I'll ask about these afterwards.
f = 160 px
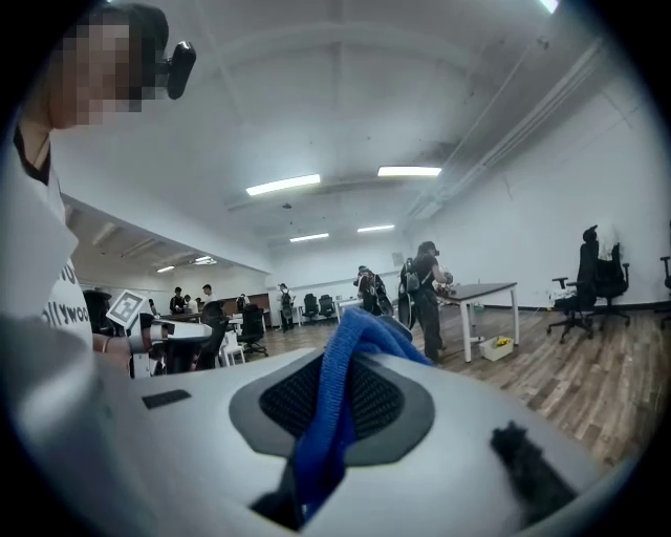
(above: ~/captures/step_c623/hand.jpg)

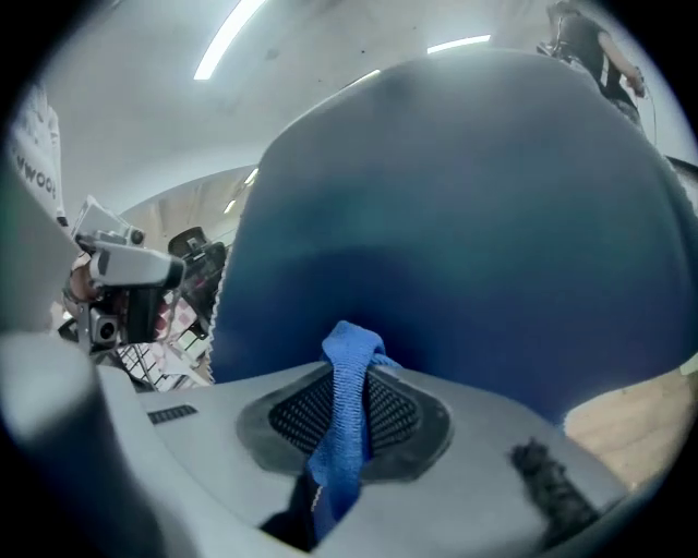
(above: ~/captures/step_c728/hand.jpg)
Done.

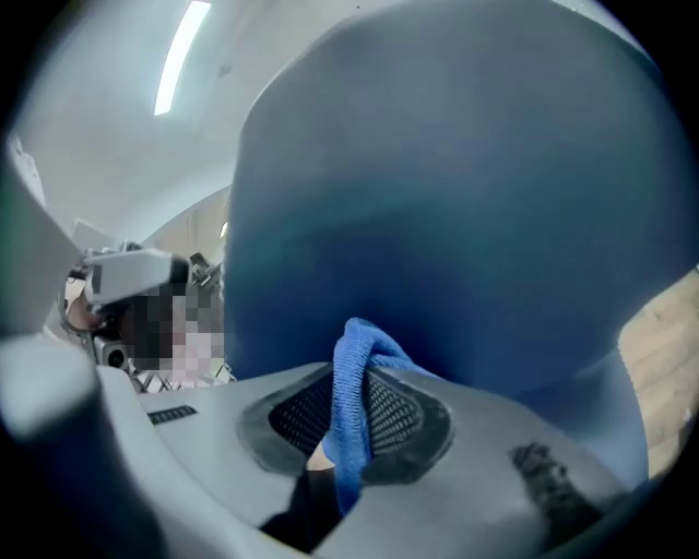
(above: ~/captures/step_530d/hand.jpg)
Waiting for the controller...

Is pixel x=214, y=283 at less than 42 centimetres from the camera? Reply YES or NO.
NO
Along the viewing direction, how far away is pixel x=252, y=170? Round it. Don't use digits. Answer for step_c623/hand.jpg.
two hundred sixty-seven centimetres
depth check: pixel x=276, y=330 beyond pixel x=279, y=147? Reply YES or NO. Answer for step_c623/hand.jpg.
YES
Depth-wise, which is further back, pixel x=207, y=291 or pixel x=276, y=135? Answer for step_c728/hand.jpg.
pixel x=276, y=135
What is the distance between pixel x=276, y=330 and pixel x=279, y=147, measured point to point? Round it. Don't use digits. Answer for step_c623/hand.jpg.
five hundred thirty-three centimetres
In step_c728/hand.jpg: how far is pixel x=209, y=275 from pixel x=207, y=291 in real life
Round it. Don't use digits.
fourteen centimetres
